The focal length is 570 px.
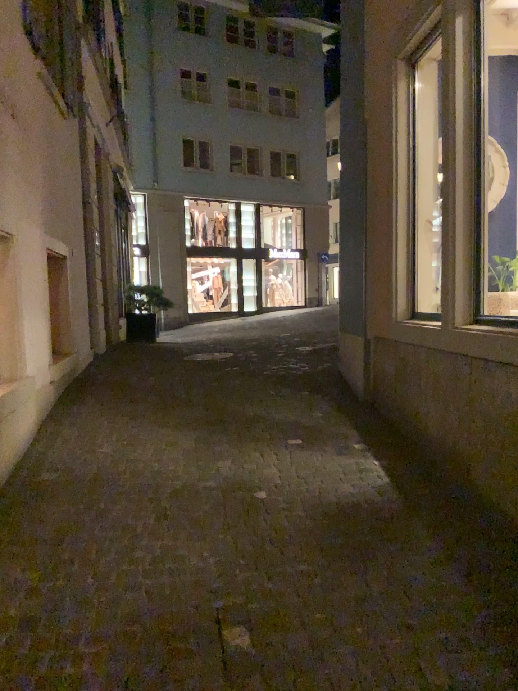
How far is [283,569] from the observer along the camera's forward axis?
2549 millimetres

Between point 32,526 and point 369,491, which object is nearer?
point 32,526

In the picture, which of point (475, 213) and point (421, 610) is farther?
point (475, 213)

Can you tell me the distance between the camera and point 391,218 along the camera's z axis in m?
4.61

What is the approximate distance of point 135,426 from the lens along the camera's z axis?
4.61 metres

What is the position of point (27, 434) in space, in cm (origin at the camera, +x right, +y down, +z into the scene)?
(-161, 67, 399)

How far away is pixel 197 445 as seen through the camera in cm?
419

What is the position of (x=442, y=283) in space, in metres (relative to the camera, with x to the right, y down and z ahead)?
(1.15, -0.34, 3.58)

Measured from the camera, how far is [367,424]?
15.1 ft

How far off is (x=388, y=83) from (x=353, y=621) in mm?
3886

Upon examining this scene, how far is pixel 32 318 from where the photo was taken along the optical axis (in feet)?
14.4

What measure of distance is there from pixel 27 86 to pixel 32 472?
9.36 ft

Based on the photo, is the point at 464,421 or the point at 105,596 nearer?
the point at 105,596

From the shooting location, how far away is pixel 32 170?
442 cm

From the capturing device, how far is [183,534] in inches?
112

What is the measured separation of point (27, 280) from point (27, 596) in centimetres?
255

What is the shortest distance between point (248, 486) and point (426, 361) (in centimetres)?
142

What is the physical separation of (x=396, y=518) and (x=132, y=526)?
1.37 meters

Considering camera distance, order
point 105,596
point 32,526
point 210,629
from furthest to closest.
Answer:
point 32,526, point 105,596, point 210,629

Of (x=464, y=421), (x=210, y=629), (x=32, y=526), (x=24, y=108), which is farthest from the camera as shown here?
(x=24, y=108)

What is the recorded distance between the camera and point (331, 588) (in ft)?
7.87

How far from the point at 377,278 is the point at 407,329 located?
2.85ft

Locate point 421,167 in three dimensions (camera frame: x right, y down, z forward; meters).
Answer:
(1.25, -1.30, 4.38)
